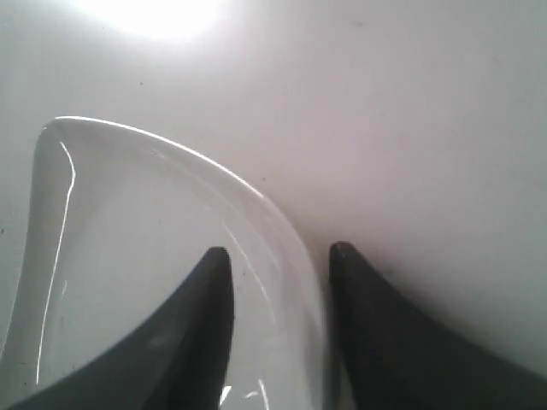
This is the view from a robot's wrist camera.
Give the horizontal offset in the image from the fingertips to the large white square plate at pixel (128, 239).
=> The lateral move that lines the hand up with the large white square plate at pixel (128, 239) is 0.058 meters left.
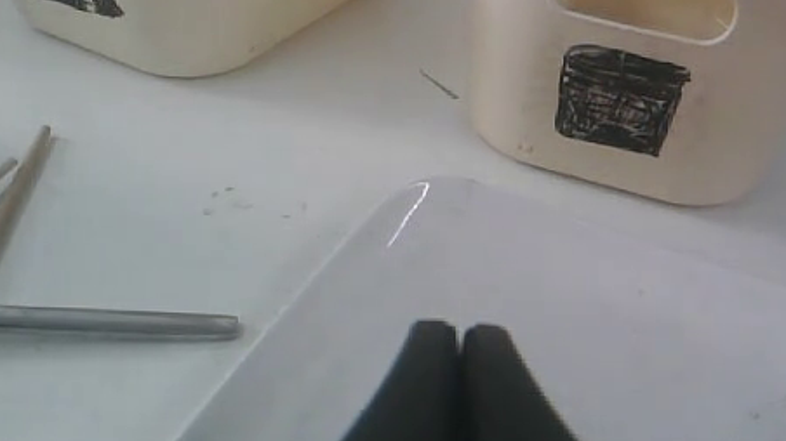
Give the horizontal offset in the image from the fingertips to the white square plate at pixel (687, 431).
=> The lateral move that lines the hand up with the white square plate at pixel (687, 431) is 0.085 meters right.
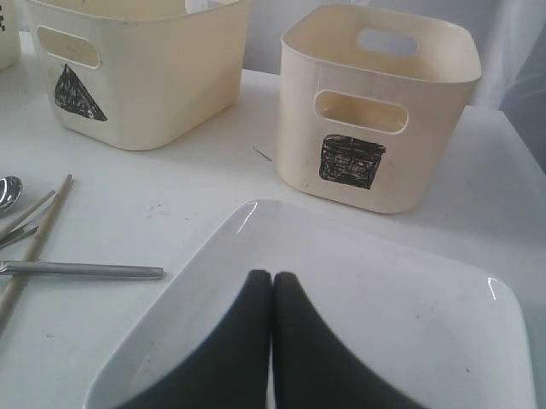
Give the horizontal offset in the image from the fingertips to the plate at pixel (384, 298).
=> The lateral move that lines the hand up with the plate at pixel (384, 298) is 0.091 meters right.
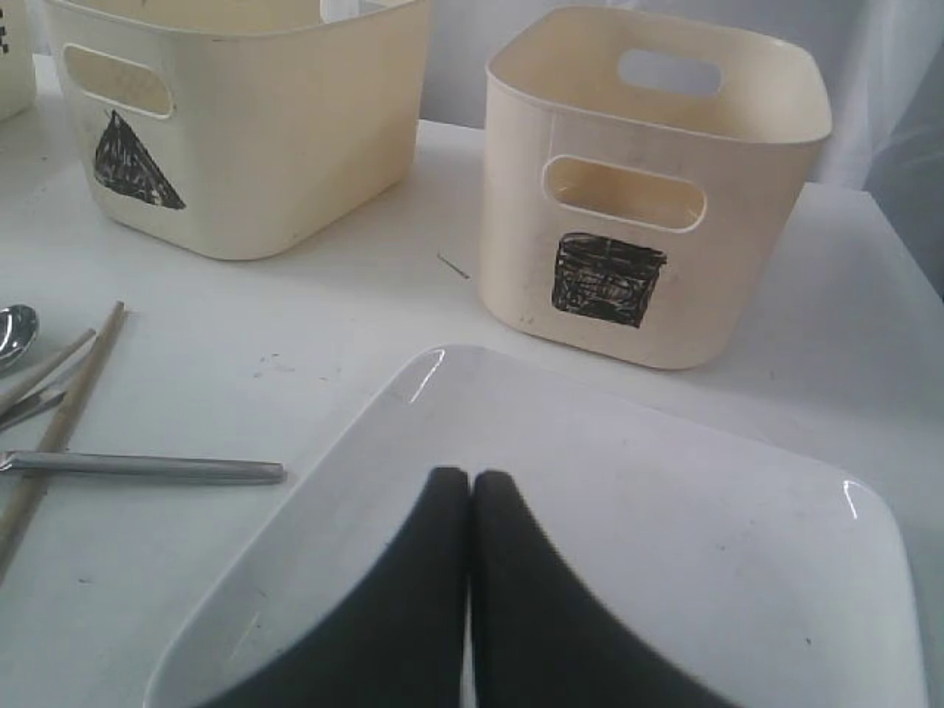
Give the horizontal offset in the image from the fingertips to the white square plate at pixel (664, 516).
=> The lateral move that lines the hand up with the white square plate at pixel (664, 516) is 0.091 meters right.
